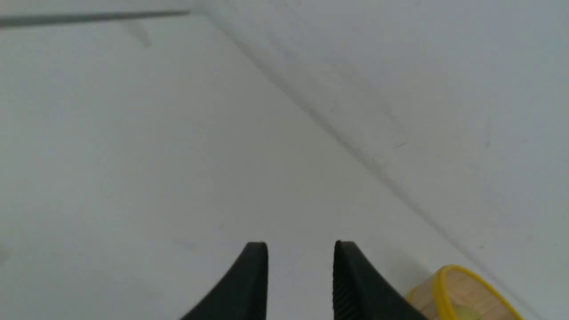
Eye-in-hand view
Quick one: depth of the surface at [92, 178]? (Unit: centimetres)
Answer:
about 29.8 cm
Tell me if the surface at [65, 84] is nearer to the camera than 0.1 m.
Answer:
no
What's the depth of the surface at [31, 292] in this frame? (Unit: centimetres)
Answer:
about 21.9 cm
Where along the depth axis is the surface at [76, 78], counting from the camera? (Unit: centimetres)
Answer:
about 35.8 cm
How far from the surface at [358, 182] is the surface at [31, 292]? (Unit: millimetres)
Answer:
about 513 mm
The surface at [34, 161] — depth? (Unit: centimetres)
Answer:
about 27.5 cm
